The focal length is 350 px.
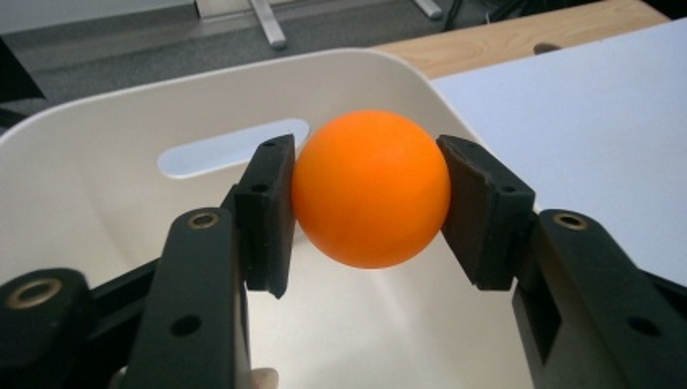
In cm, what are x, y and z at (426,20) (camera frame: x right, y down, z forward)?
(41.2, -85.7, 171.9)

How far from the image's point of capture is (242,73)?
0.536 feet

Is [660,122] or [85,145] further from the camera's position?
[660,122]

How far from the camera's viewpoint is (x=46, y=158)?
0.143m

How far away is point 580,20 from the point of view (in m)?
0.534

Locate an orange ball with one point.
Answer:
(370, 190)

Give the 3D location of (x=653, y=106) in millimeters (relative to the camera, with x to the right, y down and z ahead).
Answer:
(353, -101, 397)

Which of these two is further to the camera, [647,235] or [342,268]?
[647,235]

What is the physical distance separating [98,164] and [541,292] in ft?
0.600

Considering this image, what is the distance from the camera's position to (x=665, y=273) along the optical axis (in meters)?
0.282

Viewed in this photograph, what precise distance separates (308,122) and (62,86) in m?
1.505

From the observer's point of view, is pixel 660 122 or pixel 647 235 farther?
pixel 660 122

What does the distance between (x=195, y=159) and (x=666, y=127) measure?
19.21 inches

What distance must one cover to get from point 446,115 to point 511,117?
252mm

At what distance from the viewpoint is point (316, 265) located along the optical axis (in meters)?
0.261

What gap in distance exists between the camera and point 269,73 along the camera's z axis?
0.550ft

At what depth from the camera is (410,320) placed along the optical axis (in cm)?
23.9

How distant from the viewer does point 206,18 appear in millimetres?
1557
